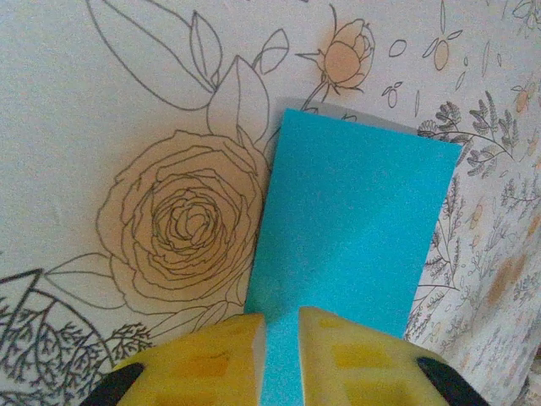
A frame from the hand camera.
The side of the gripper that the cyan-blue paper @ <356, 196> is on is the right.
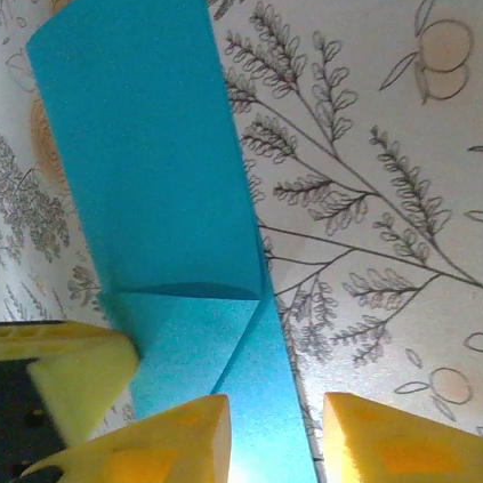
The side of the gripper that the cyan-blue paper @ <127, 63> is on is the left.
